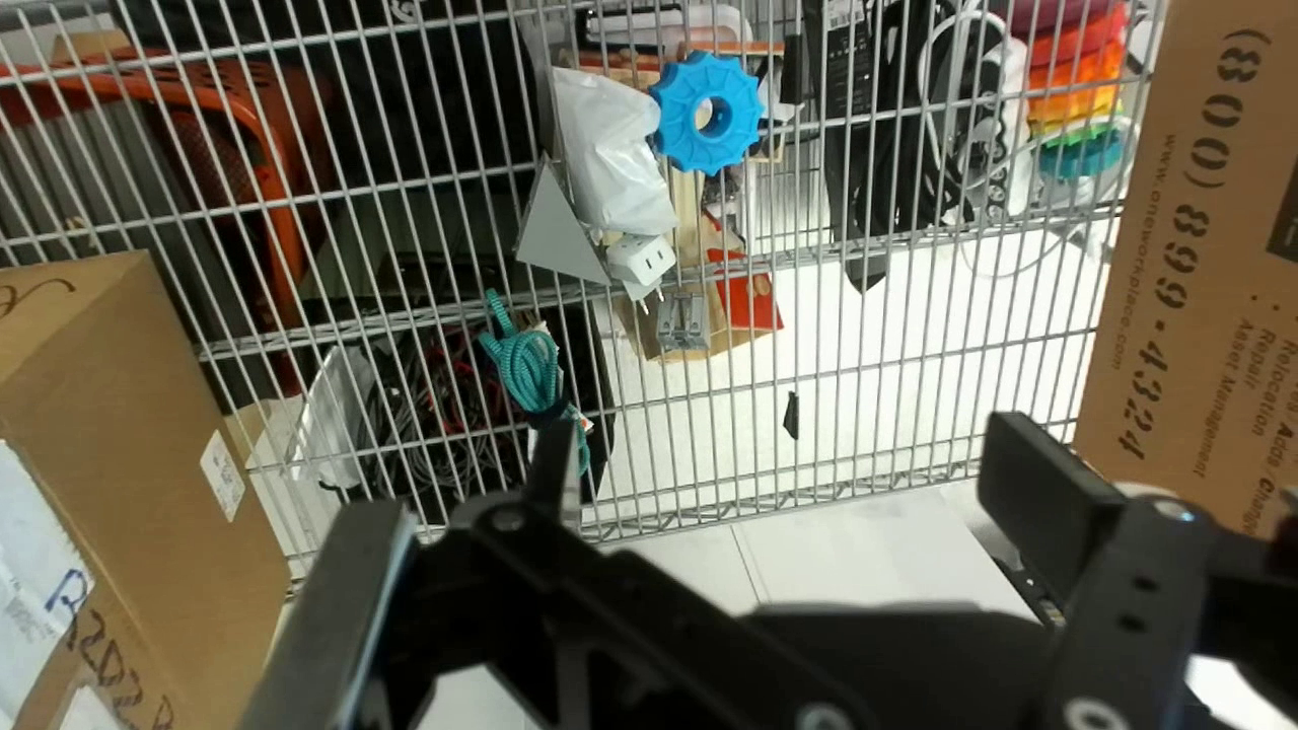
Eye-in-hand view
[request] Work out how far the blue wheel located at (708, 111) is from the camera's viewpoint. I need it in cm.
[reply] 52.4
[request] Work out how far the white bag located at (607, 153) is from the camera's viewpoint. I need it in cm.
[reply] 50.1
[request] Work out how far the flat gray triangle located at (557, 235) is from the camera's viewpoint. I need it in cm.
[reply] 53.9
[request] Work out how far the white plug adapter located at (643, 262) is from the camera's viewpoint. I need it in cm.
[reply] 55.7
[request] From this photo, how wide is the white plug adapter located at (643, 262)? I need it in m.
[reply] 0.049
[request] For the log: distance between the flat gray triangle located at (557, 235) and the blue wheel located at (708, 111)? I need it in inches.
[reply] 5.5
